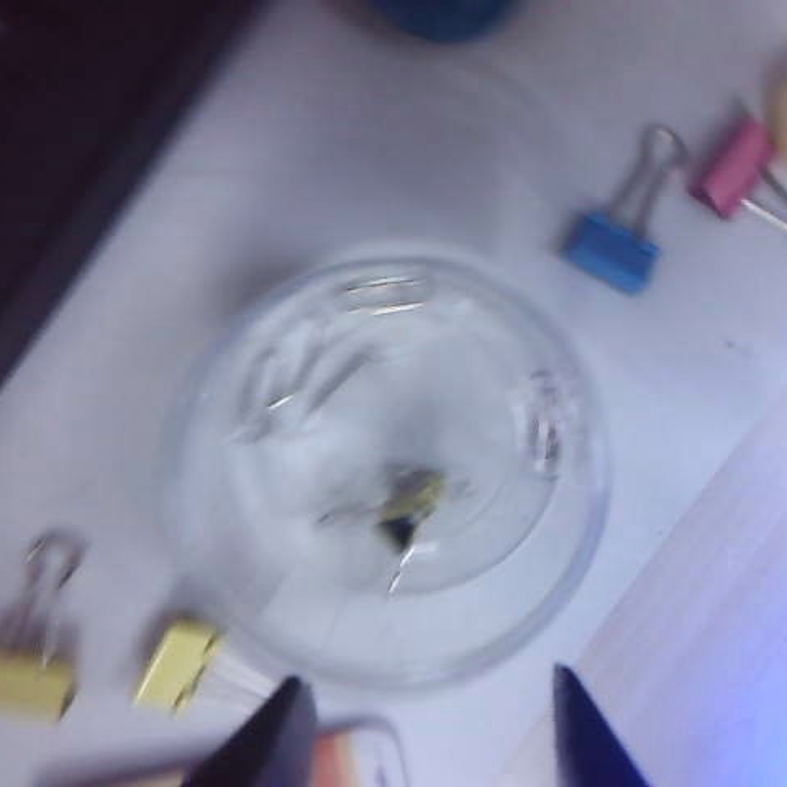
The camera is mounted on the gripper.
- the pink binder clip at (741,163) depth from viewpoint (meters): 0.22
